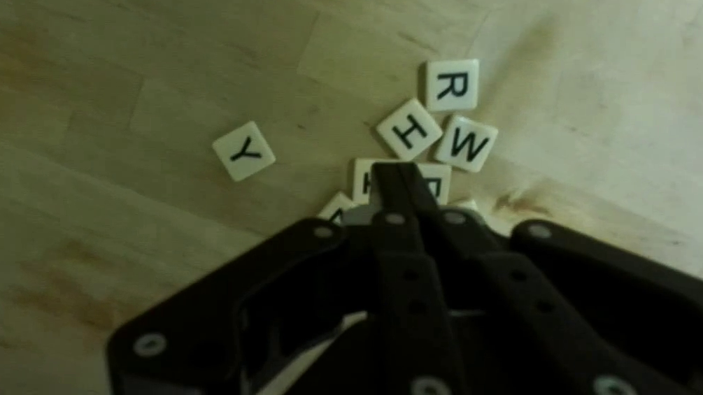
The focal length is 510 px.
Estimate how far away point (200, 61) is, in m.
0.192
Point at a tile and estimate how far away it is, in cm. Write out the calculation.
Location: (243, 151)
Endpoints: (232, 131), (255, 173)
Size in pixels = sqrt((255 - 232)^2 + (173 - 131)^2) = 48 px
Physical size ≈ 1.9 cm
Depth = focal length * physical size / size in pixels = 510 * 1.9 / 48 = 20.2 cm
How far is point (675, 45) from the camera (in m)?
0.187
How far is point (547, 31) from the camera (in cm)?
18.6
